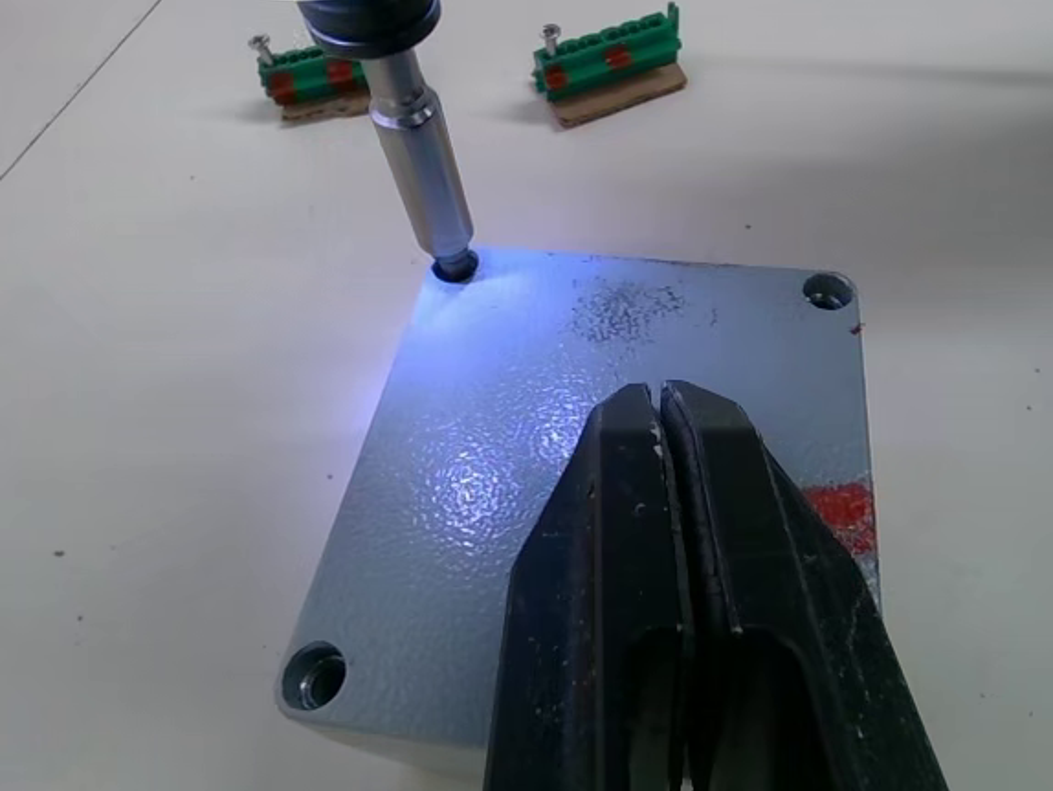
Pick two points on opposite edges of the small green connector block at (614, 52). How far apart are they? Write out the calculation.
Actual size ≈ 4.8 cm
Edge pixels: (533, 81), (677, 30)
Size in the image = √((677 - 533)² + (81 - 30)²) = 153 px
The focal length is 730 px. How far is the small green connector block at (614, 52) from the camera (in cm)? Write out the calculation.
Distance = focal length · actual size / size in the image = 730 · 4.8 / 153 = 22.9 cm
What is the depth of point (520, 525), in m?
0.097
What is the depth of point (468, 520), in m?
0.099
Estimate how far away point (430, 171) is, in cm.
11.5
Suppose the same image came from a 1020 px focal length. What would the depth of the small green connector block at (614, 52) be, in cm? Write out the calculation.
Distance = focal length · actual size / size in the image = 1020 · 4.8 / 153 = 32.0 cm
